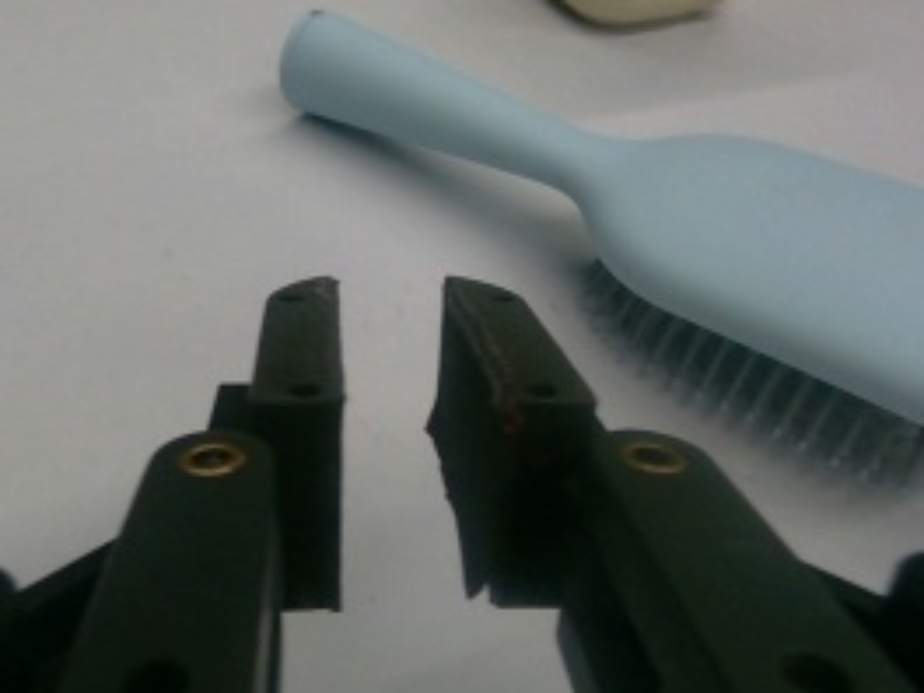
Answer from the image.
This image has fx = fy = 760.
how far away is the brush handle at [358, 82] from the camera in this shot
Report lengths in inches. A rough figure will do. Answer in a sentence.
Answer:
The distance from the camera to the brush handle at [358, 82] is 9 in.
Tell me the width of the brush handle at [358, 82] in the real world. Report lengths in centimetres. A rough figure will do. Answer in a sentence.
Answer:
Edge to edge, the brush handle at [358, 82] spans 2 cm.
